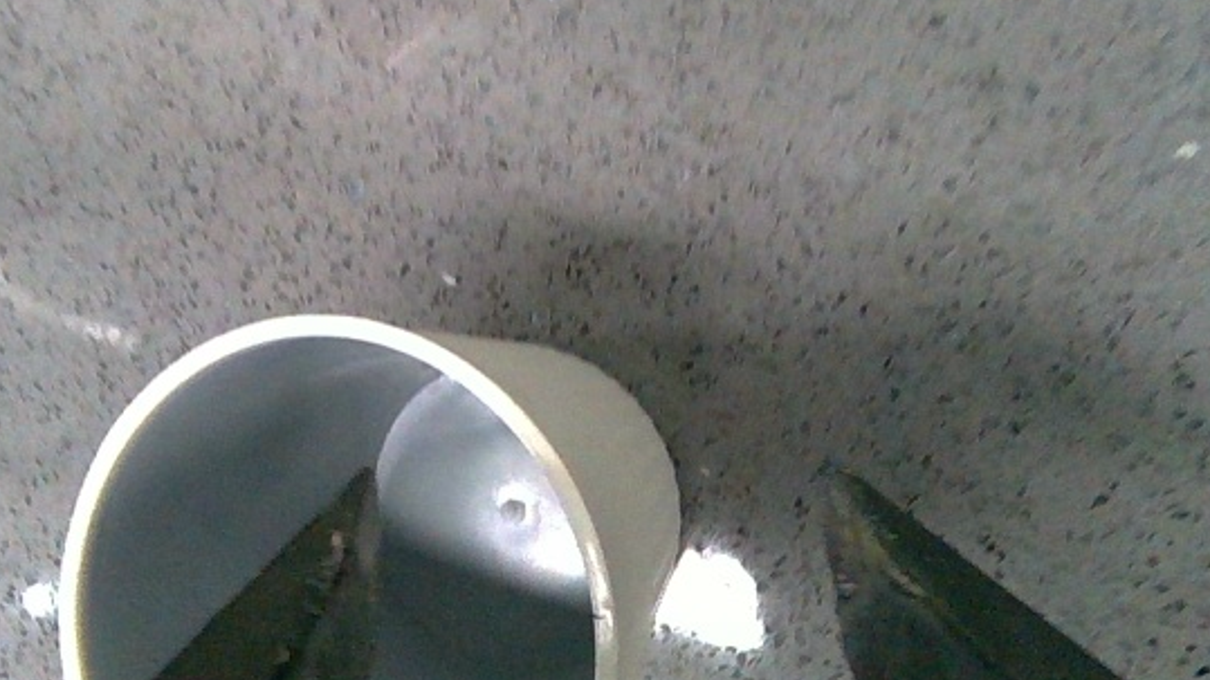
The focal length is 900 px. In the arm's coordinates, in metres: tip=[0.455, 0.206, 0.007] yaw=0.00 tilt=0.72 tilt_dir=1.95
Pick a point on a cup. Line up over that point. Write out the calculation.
Cup: pixel (528, 506)
Spot straight below the gripper: (600, 485)
Error right in the picture: about -0.036 m
Error up in the picture: about -0.013 m
Picture right, in the arm's axes = (cos(yaw), sin(yaw)) = (cos(0.00), sin(0.00)) = (1.000, 0.000)
Picture up, in the arm's axes = (-sin(yaw), cos(yaw)) = (0.000, 1.000)
Move = error right * picture right + error up * picture up = -0.036 * (1.000, 0.000) + (-0.013) * (0.000, 1.000) = (-0.036, -0.013) m
New position = tip + move = (0.455, 0.206) + (-0.036, -0.013) = (0.419, 0.193) m
Length of the move = sqrt((-0.036)^2 + (-0.013)^2) = 0.038 m
Lined up to begin with (within 0.02 m)? 0.038 >= 0.02, so no
